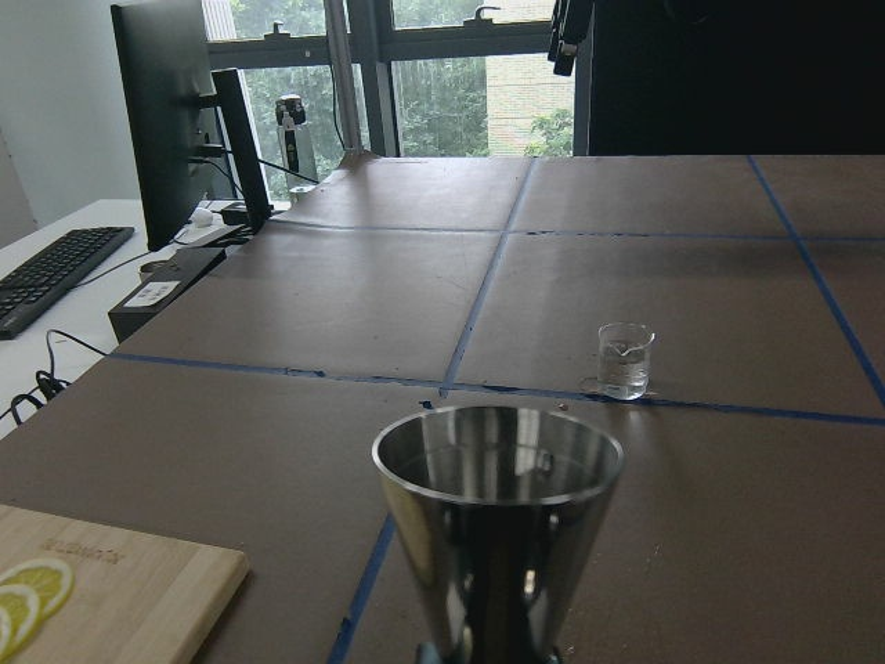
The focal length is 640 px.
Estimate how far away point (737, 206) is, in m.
0.983
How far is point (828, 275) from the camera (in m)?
0.775
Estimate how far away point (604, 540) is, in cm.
45.7
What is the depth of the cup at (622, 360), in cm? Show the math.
Actual size ≈ 4.4 cm
Endpoints: (599, 360), (649, 361)
Apparent size = √((649 - 599)² + (361 - 360)²) = 50 px
Depth = focal length · actual size / apparent size = 640 · 4.4 / 50 = 56.3 cm
